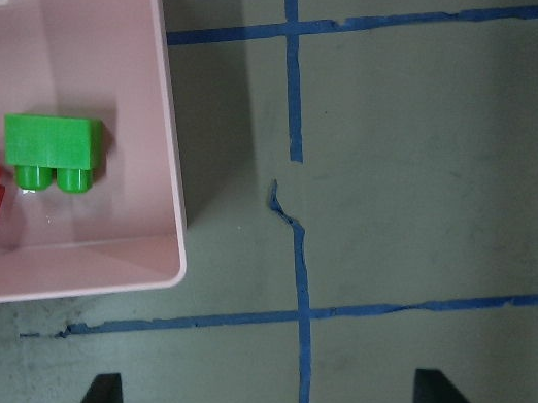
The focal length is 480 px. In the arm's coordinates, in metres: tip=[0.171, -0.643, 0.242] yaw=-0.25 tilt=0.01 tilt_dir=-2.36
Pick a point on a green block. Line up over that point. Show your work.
Green block: at (43, 144)
Spot straight below the gripper: (246, 242)
Error right in the picture ≈ -0.149 m
Error up in the picture ≈ 0.086 m
Picture right, in the arm's axes = (cos(yaw), sin(yaw)) = (cos(-0.25), sin(-0.25)) = (0.969, -0.247)
Picture up, in the arm's axes = (-sin(yaw), cos(yaw)) = (0.247, 0.969)
Move = error right × picture right + error up × picture up = -0.149 × (0.969, -0.247) + 0.086 × (0.247, 0.969) = (-0.123, 0.120) m
Target = tip + move = (0.171, -0.643) + (-0.123, 0.120) = (0.048, -0.523) m
Distance to move = √((-0.123)² + 0.120²) = 0.172 m
Already lined up (within 0.02 m)? 0.172 ≥ 0.02, so no
